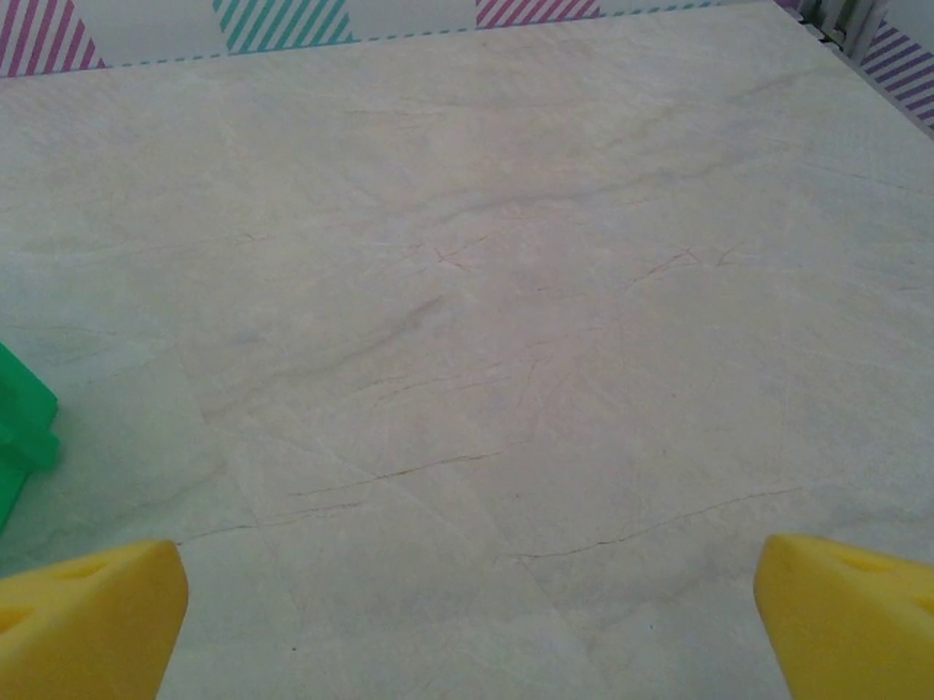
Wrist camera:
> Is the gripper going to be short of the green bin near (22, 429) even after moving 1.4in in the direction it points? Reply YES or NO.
YES
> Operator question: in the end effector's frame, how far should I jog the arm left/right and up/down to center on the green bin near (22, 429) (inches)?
Shift 5.2in to the left and 0.9in down.
